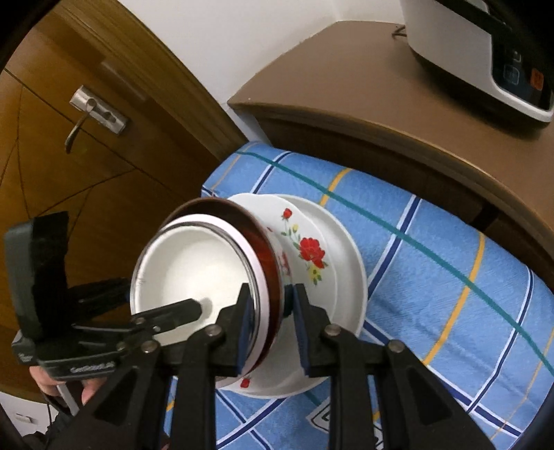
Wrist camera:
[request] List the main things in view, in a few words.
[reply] Gripper, bowls, plates, striped cloth, door, appliance
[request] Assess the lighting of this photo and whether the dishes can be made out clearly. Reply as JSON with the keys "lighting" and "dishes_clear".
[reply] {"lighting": "adequate", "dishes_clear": true}
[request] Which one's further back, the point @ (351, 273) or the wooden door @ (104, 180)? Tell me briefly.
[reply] The wooden door sits farther back.
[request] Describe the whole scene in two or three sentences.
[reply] A black gripper reaches over a stack of bowls and plates, one with red flowers on it, resting on a blue cloth with white, yellow and green stripes. A brown surface at the top right holds a white and black appliance. A brown wooden door with a metal handle is on the left.
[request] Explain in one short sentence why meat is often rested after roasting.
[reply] Resting helps the meat keep its juices when it is cut.
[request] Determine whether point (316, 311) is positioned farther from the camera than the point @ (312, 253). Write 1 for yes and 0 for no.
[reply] 0
